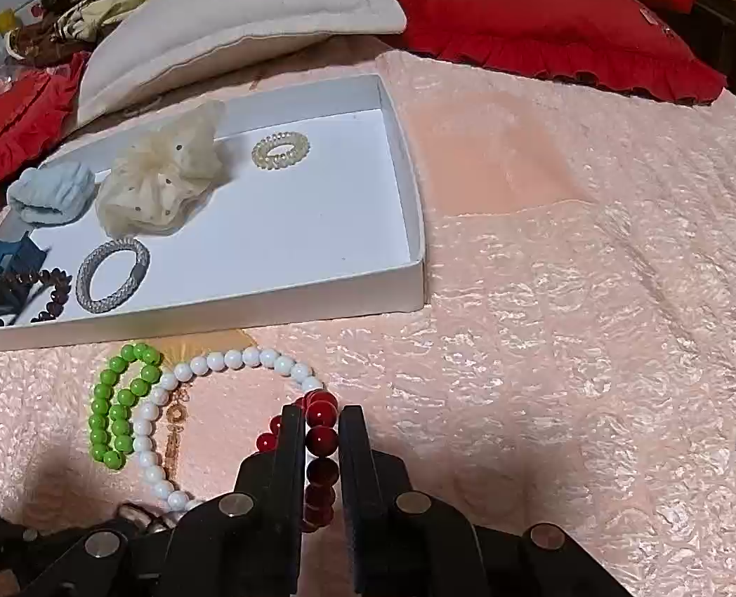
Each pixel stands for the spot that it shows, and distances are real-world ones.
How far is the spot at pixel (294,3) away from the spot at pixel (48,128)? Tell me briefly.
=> About 11.8in.
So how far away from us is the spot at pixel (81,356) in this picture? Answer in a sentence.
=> That's 8.5in.
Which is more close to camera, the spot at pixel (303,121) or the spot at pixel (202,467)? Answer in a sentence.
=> The closer one is the spot at pixel (202,467).
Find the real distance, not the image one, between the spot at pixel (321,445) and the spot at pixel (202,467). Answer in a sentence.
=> My estimate is 3.5in.
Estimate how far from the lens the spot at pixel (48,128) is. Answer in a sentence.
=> It's roughly 14.1in from the lens.
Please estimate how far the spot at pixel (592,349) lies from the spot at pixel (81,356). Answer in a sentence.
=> The distance is about 10.9in.
